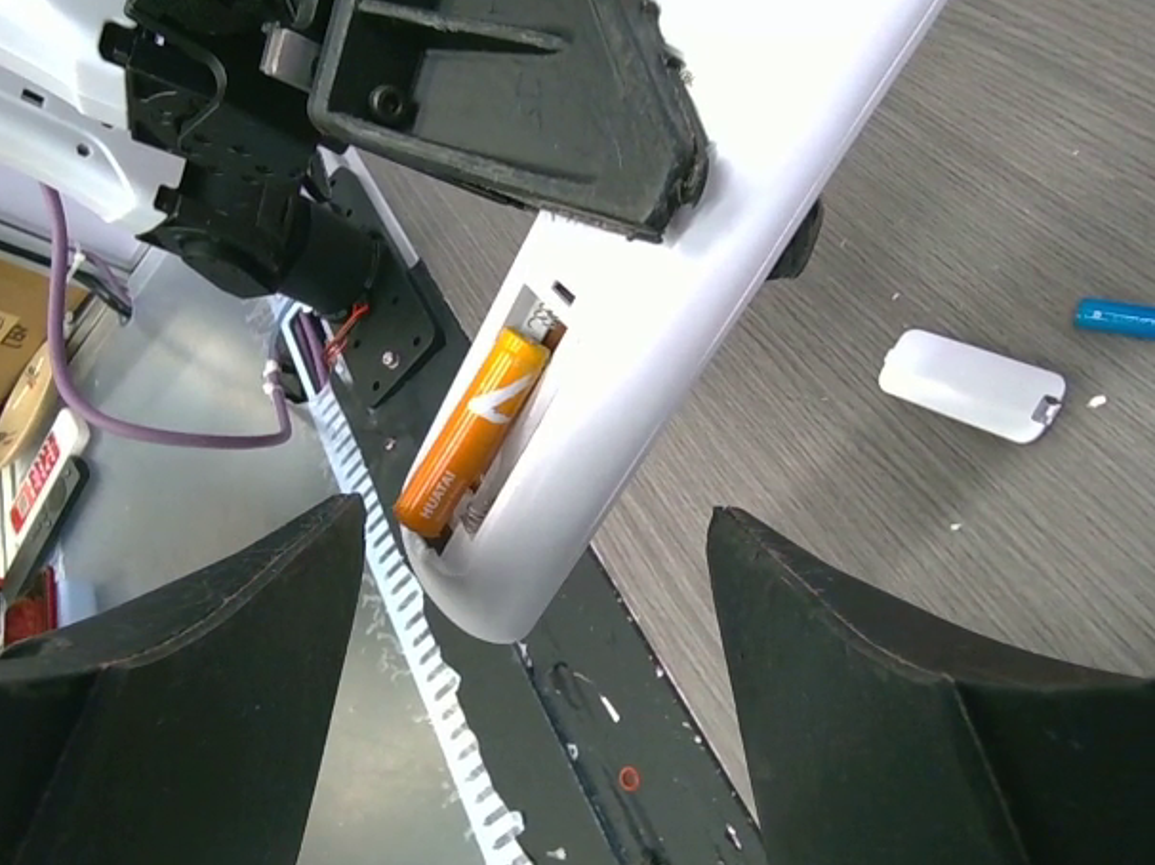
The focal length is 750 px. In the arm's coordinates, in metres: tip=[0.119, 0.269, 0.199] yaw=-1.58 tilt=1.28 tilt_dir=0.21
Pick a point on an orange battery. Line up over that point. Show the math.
Orange battery: pixel (466, 444)
Where the gripper would land: (533, 514)
Error right in the image ≈ -0.001 m
Error up in the image ≈ 0.010 m
Image right, in the arm's axes = (cos(yaw), sin(yaw)) = (cos(-1.58), sin(-1.58)) = (-0.009, -1.000)
Image up, in the arm's axes = (-sin(yaw), cos(yaw)) = (1.000, -0.009)
Move = error right * image right + error up * image up = -0.001 * (-0.009, -1.000) + 0.010 * (1.000, -0.009) = (0.010, 0.001) m
Target = tip + move = (0.119, 0.269) + (0.010, 0.001) = (0.129, 0.270) m
Distance to move = sqrt(0.010^2 + 0.001^2) = 0.010 m
Lined up before moving (within 0.02 m)? 0.010 < 0.02, so yes
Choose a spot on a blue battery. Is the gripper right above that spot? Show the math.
Blue battery: pixel (1102, 315)
Where the gripper would land: (533, 514)
Error right in the image ≈ 0.109 m
Error up in the image ≈ 0.085 m
Image right, in the arm's axes = (cos(yaw), sin(yaw)) = (cos(-1.58), sin(-1.58)) = (-0.009, -1.000)
Image up, in the arm's axes = (-sin(yaw), cos(yaw)) = (1.000, -0.009)
Move = error right * image right + error up * image up = 0.109 * (-0.009, -1.000) + 0.085 * (1.000, -0.009) = (0.084, -0.110) m
Target = tip + move = (0.119, 0.269) + (0.084, -0.110) = (0.203, 0.159) m
Distance to move = sqrt(0.084^2 + (-0.110)^2) = 0.138 m
Lined up (within 0.02 m)? 0.138 >= 0.02, so no
